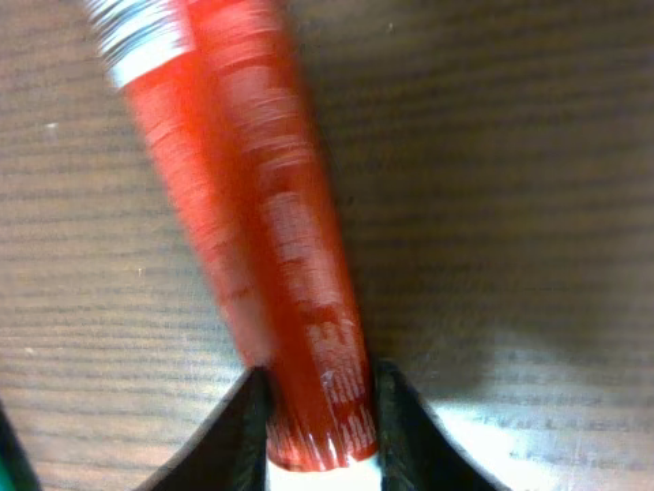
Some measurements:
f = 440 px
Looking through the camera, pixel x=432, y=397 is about 96 mm away.
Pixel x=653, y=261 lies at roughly 82 mm from the camera.
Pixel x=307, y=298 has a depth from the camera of 87 mm.
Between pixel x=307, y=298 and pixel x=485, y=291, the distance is 35 mm.
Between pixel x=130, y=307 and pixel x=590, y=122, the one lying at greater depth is pixel x=130, y=307.
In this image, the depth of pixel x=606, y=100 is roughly 77 mm.
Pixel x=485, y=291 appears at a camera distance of 88 mm.
